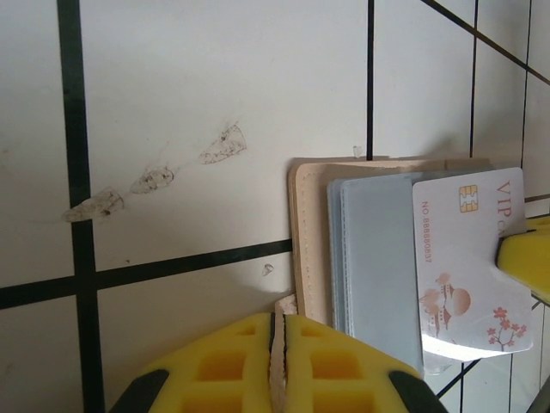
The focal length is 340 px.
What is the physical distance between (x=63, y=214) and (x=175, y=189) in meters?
0.024

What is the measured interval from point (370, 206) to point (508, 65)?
0.187 m

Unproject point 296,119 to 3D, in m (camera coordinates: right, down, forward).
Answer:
(0.007, -0.028, 0.105)

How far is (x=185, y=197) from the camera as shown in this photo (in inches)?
3.28

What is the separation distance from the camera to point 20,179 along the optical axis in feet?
0.203

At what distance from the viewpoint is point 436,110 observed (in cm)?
16.4

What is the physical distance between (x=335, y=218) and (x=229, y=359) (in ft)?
0.195

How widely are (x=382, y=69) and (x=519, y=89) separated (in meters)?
0.178

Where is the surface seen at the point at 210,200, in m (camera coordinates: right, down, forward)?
(-0.016, -0.002, 0.088)

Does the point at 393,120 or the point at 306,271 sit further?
the point at 393,120

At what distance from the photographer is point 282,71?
10.0cm

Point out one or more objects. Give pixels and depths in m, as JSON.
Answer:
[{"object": "card holder", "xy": [305, 232], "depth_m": 0.108}, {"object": "white card", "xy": [468, 258], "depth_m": 0.151}]

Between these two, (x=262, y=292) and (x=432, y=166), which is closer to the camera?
(x=262, y=292)

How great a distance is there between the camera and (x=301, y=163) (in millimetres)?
107

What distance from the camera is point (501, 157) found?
229 mm

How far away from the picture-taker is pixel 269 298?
103 millimetres

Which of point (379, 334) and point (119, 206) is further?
point (379, 334)

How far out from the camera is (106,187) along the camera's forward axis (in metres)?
0.072
